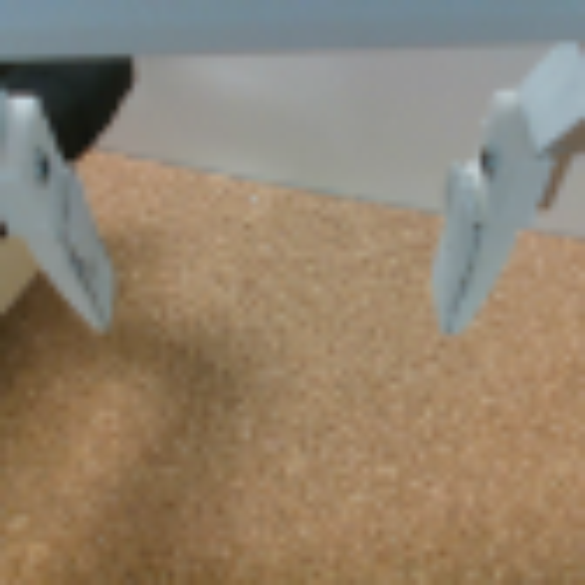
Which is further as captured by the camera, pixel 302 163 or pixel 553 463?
pixel 302 163

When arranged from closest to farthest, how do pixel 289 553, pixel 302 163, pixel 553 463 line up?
pixel 289 553
pixel 553 463
pixel 302 163

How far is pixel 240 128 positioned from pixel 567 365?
226mm

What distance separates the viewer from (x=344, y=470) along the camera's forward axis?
30.4cm

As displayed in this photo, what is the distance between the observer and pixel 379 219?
431 millimetres

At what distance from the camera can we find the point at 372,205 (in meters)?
0.44

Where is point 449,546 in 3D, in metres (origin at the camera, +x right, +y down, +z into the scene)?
(0.057, 0.097, 0.282)

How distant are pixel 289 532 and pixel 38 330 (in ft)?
0.52

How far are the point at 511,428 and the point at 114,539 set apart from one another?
0.17m

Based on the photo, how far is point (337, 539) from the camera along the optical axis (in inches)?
11.08

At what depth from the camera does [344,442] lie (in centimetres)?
31.5

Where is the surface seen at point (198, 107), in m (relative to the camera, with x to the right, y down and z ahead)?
(-0.060, -0.110, 0.434)

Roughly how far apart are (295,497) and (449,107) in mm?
224

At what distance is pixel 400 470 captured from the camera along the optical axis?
0.31 metres

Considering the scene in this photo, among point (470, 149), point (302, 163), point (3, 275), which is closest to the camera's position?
point (3, 275)

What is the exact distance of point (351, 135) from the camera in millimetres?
420

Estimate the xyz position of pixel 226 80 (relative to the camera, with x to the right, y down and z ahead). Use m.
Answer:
(-0.042, -0.122, 0.418)

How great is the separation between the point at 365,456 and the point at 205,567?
0.08 meters

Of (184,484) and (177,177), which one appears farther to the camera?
(177,177)

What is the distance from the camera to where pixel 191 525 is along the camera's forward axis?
28.3cm

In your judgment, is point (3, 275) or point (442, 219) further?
point (442, 219)

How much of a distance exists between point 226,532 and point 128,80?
0.555 feet

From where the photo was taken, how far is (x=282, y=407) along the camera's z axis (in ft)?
1.07
